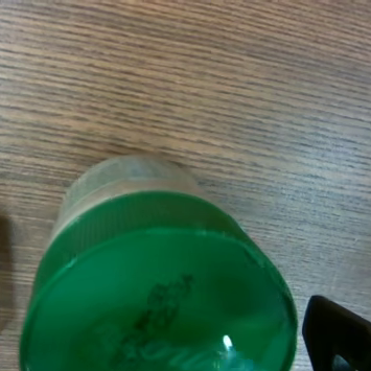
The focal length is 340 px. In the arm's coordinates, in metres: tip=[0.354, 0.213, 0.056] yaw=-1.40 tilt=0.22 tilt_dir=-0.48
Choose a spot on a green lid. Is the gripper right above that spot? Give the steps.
Green lid: pixel (160, 282)
Spot straight below the gripper: (139, 311)
Offset right in the picture: about 0.001 m
Offset up in the picture: about 0.019 m
Picture right, in the arm's axes = (cos(yaw), sin(yaw)) = (cos(-1.40), sin(-1.40)) = (0.170, -0.985)
Picture up, in the arm's axes = (-sin(yaw), cos(yaw)) = (0.985, 0.170)
Move = offset right * picture right + offset up * picture up = 0.001 * (0.170, -0.985) + 0.019 * (0.985, 0.170) = (0.019, 0.002) m
New position = tip + move = (0.354, 0.213) + (0.019, 0.002) = (0.373, 0.215) m
Distance to move = sqrt(0.019^2 + 0.002^2) = 0.019 m
Lined up (within 0.02 m)? 0.019 < 0.02, so yes
